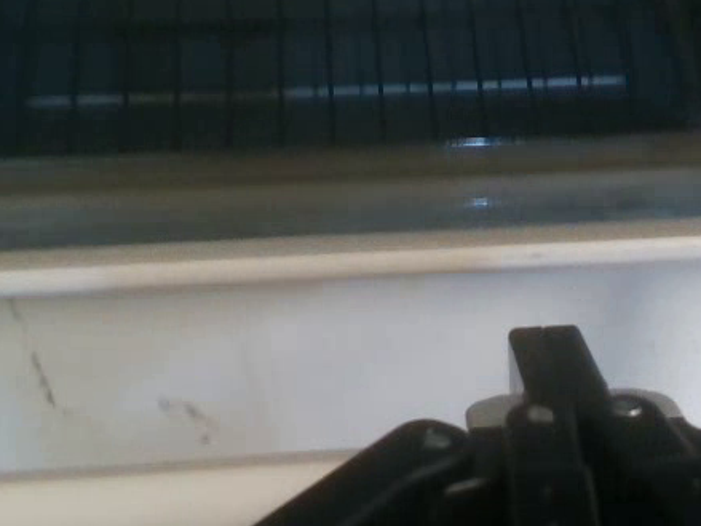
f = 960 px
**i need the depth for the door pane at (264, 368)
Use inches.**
16.6 in.

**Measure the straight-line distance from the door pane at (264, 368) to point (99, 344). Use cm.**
7.2 cm.

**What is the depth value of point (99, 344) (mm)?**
424 mm.

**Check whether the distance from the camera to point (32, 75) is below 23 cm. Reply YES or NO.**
NO.

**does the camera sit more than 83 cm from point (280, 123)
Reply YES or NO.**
NO.

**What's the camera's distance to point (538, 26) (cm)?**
48.3 cm.

